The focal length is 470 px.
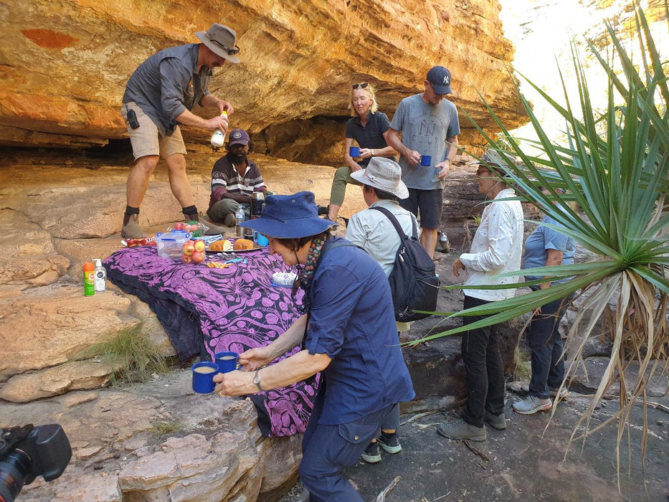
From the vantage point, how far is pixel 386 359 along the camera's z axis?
208 centimetres

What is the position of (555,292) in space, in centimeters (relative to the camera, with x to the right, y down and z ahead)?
(75, 14, 160)

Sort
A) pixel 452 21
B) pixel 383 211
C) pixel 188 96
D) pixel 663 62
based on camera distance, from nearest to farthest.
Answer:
pixel 663 62 < pixel 383 211 < pixel 188 96 < pixel 452 21

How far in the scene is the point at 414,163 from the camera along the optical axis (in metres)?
4.25

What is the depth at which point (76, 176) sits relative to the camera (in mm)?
5777

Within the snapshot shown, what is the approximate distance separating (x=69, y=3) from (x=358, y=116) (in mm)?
2840

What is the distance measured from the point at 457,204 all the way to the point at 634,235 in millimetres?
6125

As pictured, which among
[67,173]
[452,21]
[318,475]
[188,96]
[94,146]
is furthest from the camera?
[452,21]

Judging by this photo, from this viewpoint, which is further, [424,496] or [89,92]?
[89,92]

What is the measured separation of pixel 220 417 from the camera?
2.58m

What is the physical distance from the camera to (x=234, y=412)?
262 cm

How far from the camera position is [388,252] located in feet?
9.43

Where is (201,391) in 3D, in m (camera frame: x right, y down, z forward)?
(-0.60, 0.64, 2.13)

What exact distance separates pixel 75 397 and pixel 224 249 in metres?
1.86

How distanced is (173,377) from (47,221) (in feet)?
7.98

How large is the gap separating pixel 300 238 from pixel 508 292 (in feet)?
5.84

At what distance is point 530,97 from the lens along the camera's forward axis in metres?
15.7

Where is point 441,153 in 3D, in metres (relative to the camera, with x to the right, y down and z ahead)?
(1.01, -0.91, 4.44)

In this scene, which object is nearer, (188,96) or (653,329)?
(653,329)

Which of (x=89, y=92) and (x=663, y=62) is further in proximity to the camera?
(x=89, y=92)

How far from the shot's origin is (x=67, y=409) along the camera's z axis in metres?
2.59

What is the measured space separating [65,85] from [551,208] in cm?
511

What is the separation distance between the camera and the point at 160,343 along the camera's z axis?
3211mm
